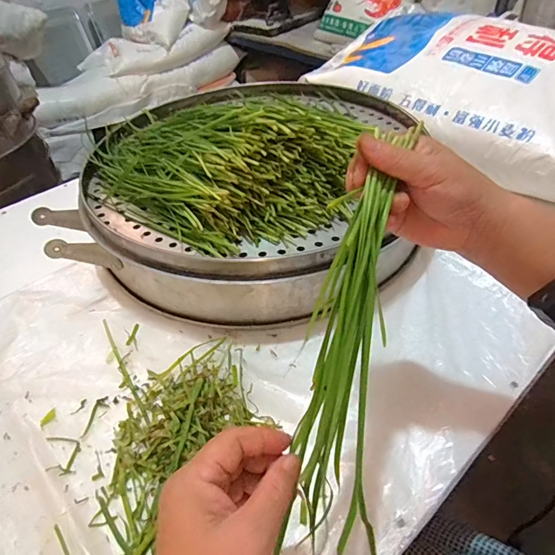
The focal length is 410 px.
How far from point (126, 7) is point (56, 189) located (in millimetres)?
1854

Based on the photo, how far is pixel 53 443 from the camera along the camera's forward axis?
0.411 metres

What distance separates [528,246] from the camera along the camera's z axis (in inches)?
11.39

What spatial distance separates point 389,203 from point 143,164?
41.9cm

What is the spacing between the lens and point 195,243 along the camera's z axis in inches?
19.56

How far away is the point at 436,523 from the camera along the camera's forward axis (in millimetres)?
486

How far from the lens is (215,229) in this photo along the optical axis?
1.654 feet

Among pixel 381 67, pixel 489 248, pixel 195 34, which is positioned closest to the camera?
pixel 489 248

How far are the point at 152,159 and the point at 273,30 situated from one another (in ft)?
6.382

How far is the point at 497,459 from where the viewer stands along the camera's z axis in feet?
3.589

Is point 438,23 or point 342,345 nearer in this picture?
point 342,345

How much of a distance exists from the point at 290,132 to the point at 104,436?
0.407 m

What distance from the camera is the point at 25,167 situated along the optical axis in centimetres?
128.8

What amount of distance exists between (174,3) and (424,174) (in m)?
2.348

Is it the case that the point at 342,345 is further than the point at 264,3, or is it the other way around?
the point at 264,3

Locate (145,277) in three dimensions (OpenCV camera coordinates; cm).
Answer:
(-16.2, 0.0, 50.0)

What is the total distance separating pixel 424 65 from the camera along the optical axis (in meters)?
0.761

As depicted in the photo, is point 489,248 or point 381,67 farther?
point 381,67

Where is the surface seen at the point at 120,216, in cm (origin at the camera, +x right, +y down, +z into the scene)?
(-21.5, -8.3, 55.8)

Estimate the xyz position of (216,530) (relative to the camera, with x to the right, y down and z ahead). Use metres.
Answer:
(-0.032, 0.135, 0.217)

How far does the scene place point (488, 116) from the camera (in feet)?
2.182

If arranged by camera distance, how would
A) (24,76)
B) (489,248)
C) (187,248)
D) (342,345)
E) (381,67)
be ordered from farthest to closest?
(24,76) > (381,67) > (187,248) > (489,248) > (342,345)

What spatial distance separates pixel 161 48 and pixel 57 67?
24.06 inches
